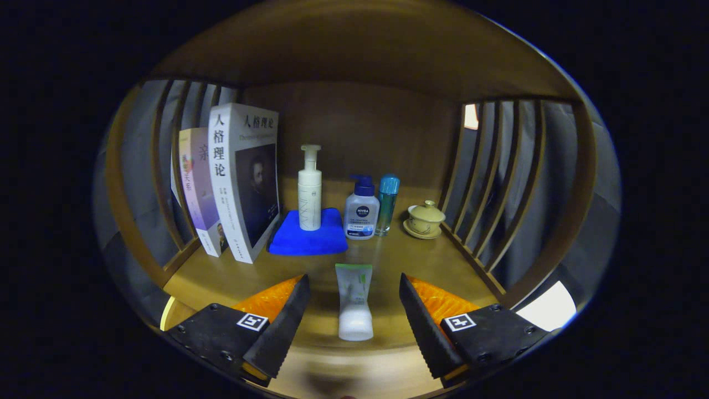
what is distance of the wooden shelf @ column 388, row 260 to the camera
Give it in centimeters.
~29.8 cm.
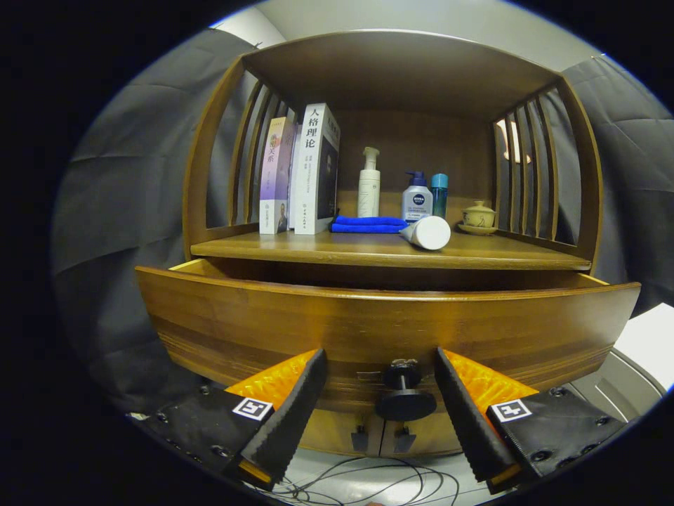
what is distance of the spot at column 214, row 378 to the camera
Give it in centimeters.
~17.7 cm.
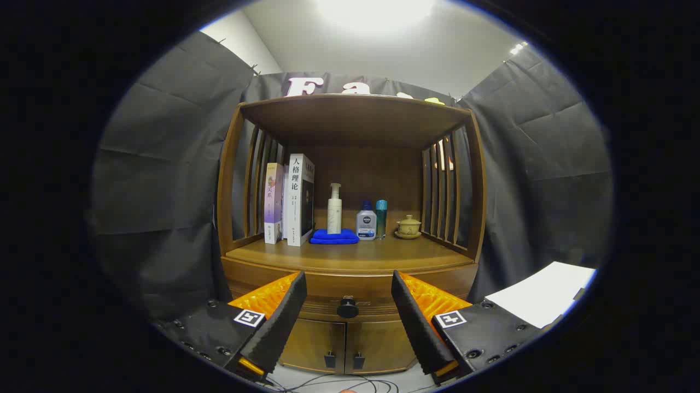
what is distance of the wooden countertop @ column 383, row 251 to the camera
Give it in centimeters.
~42.2 cm.
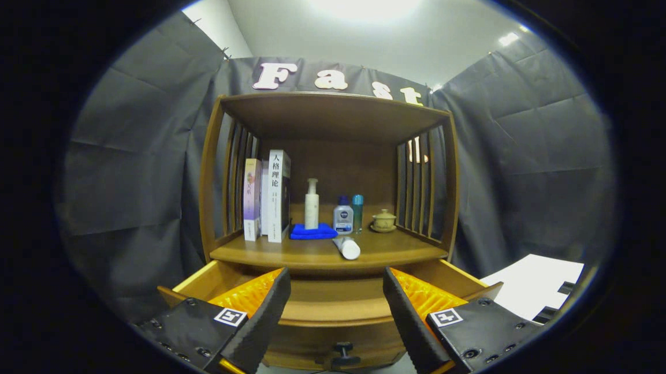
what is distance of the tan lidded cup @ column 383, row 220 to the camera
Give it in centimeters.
~59.9 cm.
